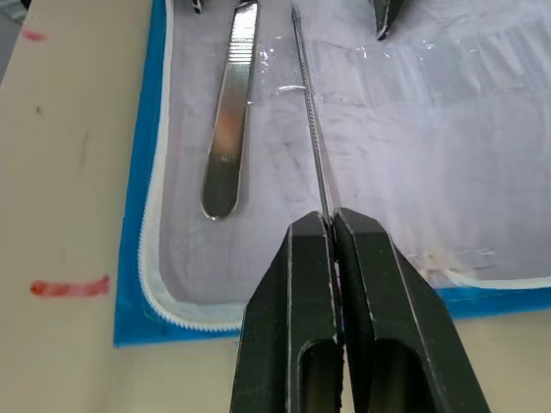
Distance of the thin silvery instrument @ (309, 113) from the lens? (in mm)
Answer: 140 mm
depth from camera for pixel (68, 339)
(in mm)
Answer: 112 mm
What's the camera's distance to pixel (14, 55)? (in mm)
Answer: 152 mm
distance from camera to pixel (483, 54)? (in mm)
Answer: 149 mm
I need to know which is nearer the camera, pixel (112, 259) or pixel (304, 240).
Answer: pixel (304, 240)
How far does the camera sit from pixel (298, 77)? (in mm)
Answer: 147 mm
Estimate, in the real 3D scene, the distance from pixel (14, 55) to the thin silvery instrument @ (309, 113). (in mm)
Answer: 118 mm
